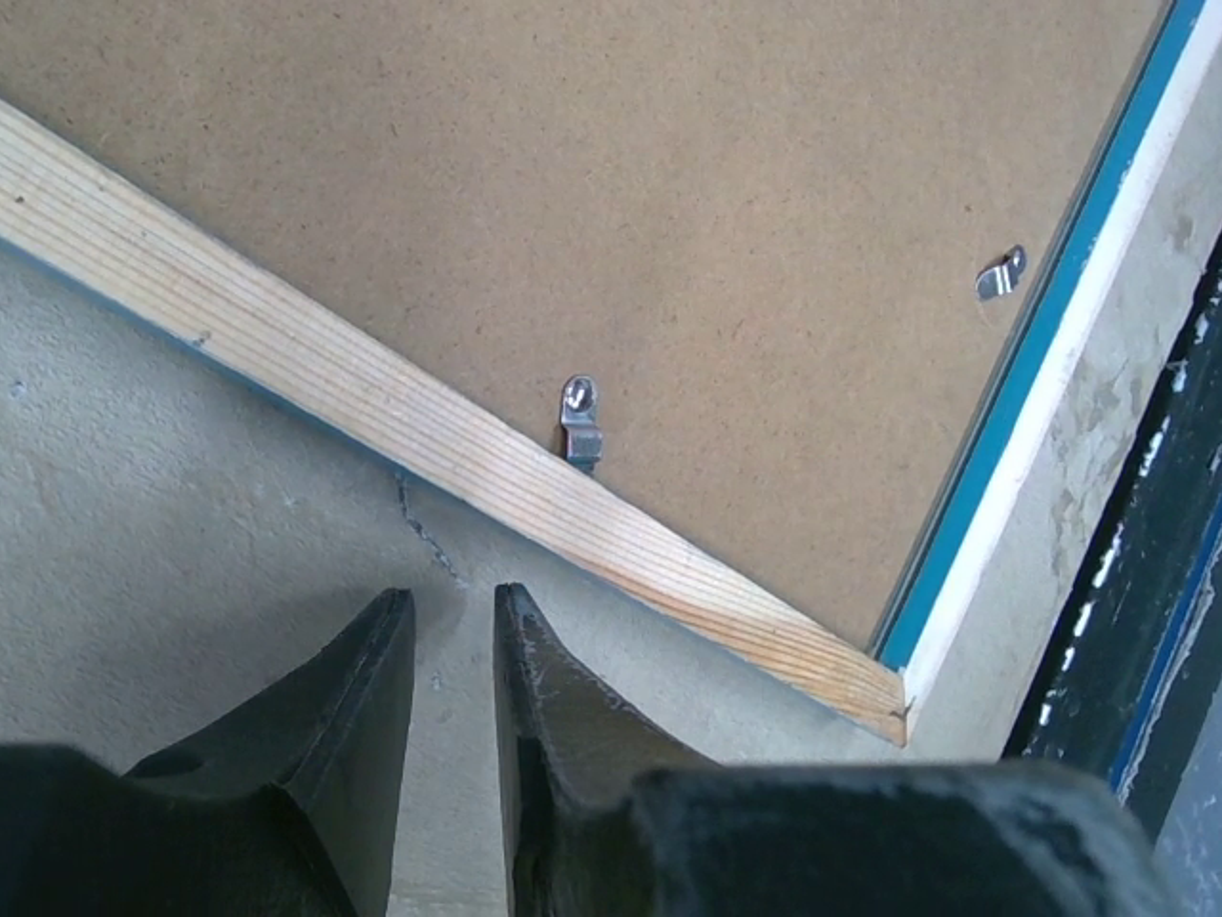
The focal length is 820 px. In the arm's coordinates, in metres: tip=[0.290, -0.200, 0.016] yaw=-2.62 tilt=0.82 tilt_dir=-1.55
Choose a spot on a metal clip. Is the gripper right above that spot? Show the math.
Metal clip: at (577, 411)
Where the gripper would land: (437, 594)
Error right in the image ≈ 0.024 m
Error up in the image ≈ 0.034 m
Image right, in the arm's axes = (cos(yaw), sin(yaw)) = (cos(-2.62), sin(-2.62)) = (-0.867, -0.498)
Image up, in the arm's axes = (-sin(yaw), cos(yaw)) = (0.498, -0.867)
Move = error right × image right + error up × image up = 0.024 × (-0.867, -0.498) + 0.034 × (0.498, -0.867) = (-0.004, -0.041) m
New position = tip + move = (0.290, -0.200) + (-0.004, -0.041) = (0.286, -0.241) m
Length of the move = √((-0.004)² + (-0.041)²) = 0.041 m
Lined up (within 0.02 m)? 0.041 ≥ 0.02, so no
